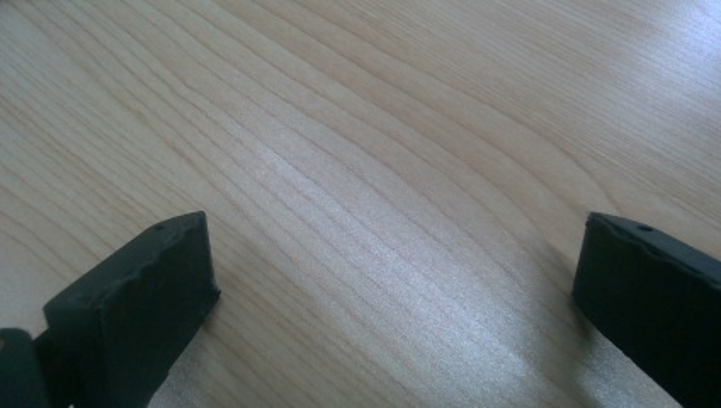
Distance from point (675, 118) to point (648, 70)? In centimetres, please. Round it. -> 2 centimetres.
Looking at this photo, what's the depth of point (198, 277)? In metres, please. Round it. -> 0.08 metres.
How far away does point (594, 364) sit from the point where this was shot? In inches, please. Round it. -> 3 inches.
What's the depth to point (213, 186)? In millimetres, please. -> 111 millimetres.
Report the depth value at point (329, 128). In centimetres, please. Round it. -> 12 centimetres.
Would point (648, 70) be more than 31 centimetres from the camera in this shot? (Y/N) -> N.
